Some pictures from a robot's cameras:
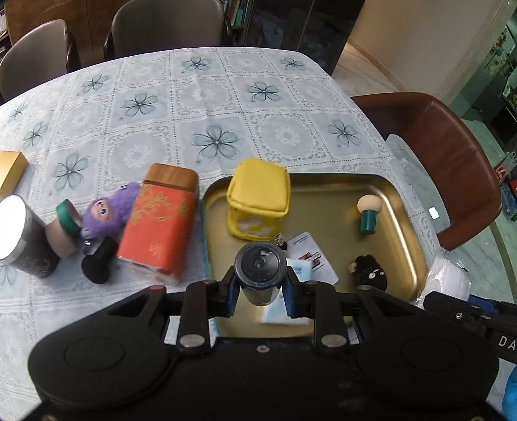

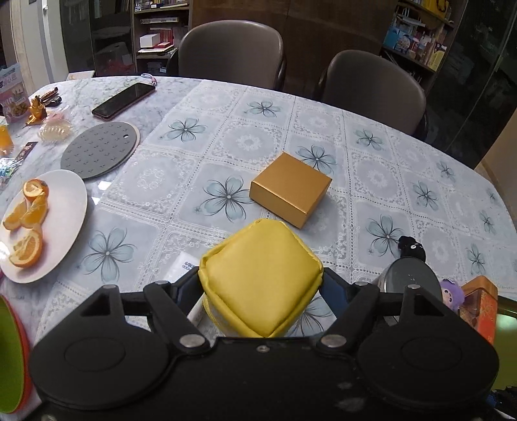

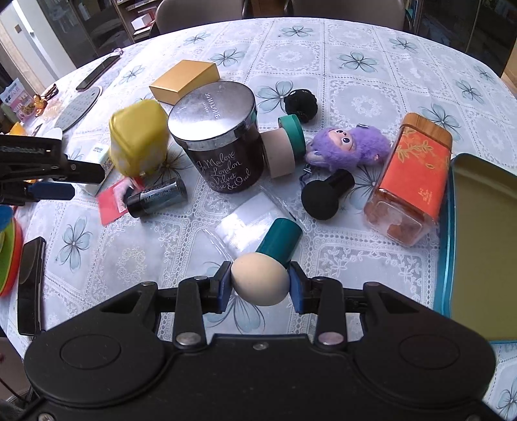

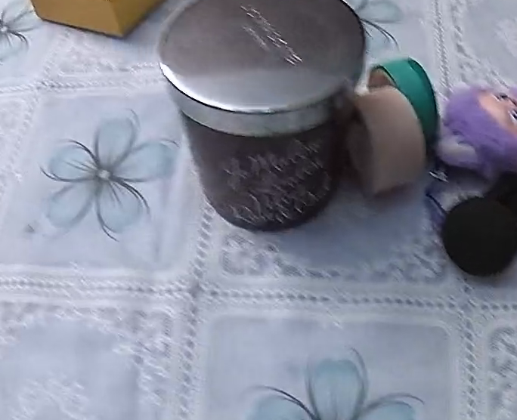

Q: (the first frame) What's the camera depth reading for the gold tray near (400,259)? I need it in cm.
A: Depth: 33.2 cm.
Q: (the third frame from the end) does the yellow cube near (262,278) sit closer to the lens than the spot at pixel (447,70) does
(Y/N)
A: Y
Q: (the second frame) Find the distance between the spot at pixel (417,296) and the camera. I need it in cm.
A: About 8.0 cm.
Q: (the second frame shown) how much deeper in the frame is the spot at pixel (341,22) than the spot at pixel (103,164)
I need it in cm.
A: Something like 68.3 cm.
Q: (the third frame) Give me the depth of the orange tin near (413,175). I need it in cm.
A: Roughly 17.2 cm from the viewpoint.
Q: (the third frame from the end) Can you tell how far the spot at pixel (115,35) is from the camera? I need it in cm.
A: Somewhere near 147.2 cm.
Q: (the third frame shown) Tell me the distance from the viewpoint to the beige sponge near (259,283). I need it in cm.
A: About 11.8 cm.
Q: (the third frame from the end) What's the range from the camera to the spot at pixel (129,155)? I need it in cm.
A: Somewhere near 35.9 cm.
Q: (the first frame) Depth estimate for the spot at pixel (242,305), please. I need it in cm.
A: 26.2 cm from the camera.
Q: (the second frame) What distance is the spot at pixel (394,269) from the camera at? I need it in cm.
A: Looks like 20.2 cm.
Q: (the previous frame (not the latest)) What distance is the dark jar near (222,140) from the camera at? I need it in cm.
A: That's 18.2 cm.
